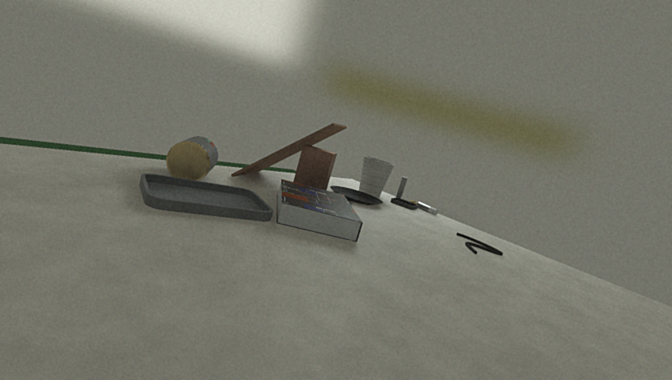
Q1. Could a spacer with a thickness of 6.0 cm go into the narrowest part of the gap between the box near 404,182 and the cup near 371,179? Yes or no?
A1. No.

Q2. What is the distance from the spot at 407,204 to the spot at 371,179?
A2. Approximately 12.4 cm.

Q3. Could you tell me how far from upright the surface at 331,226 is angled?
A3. Approximately 0 deg.

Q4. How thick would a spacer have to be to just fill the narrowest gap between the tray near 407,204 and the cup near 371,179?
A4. Approximately 3.7 cm.

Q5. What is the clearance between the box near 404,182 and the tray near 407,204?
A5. Approximately 1.3 cm.

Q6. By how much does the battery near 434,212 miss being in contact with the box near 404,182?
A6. Approximately 5.3 cm.

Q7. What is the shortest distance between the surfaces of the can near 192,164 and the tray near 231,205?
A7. Approximately 2.2 cm.

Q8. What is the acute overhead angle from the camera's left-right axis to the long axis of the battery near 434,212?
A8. Approximately 51 deg.

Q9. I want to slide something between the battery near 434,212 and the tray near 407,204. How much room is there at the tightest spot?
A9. Approximately 0.8 cm.

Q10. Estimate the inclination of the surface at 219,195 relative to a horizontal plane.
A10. Approximately 1 deg.

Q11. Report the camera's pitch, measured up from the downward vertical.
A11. Approximately 80 deg.

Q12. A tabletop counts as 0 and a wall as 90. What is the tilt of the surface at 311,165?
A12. Approximately 90 deg.

